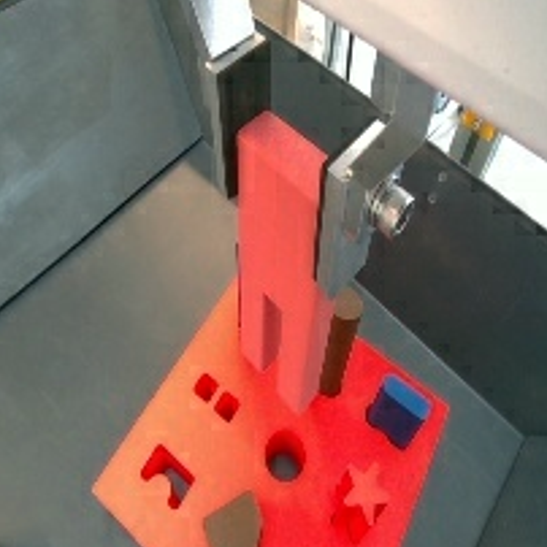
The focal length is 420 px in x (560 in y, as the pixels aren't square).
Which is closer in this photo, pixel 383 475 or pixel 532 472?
pixel 383 475

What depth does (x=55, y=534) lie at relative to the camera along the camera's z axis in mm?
373

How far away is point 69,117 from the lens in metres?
0.52

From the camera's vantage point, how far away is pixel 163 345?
1.521ft

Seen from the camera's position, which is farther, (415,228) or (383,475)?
(415,228)

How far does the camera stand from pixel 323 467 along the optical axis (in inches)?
14.17

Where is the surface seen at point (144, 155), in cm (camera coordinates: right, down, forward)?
(-17.2, -11.7, 56.7)

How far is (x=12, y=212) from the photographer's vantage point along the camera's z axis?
481 millimetres

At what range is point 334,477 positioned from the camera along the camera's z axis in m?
0.36

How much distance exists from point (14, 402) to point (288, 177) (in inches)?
16.56

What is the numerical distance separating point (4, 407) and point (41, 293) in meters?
0.11

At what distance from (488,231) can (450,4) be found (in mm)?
359

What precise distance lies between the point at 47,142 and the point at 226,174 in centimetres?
44.5

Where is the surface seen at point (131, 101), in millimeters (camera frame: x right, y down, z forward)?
(-186, -168, 557)

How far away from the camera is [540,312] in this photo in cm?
37.6

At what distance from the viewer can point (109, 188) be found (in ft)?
1.77

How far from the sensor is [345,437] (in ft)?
1.22

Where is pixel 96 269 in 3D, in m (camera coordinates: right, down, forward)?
(-0.214, -0.003, 0.505)

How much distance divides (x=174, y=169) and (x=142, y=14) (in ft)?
0.51

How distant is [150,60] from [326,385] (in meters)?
0.41

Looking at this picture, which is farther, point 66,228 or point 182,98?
point 182,98

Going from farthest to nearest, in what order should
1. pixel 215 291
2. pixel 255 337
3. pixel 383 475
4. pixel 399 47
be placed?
1. pixel 215 291
2. pixel 383 475
3. pixel 255 337
4. pixel 399 47

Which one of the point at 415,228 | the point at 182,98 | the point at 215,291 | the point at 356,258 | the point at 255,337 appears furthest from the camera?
the point at 182,98
